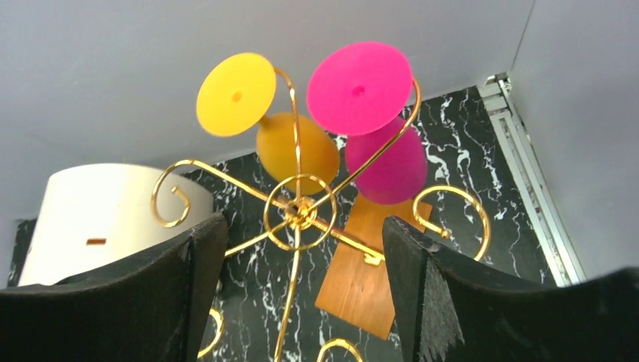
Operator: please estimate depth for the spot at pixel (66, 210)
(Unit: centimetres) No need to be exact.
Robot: around 42 cm
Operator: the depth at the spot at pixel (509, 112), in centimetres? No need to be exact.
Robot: around 55 cm
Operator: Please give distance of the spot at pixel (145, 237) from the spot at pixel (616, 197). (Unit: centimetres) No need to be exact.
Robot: around 56 cm
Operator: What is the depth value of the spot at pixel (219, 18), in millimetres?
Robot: around 393 mm
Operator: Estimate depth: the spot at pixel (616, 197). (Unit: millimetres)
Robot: around 357 mm
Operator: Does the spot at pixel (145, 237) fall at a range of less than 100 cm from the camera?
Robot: yes
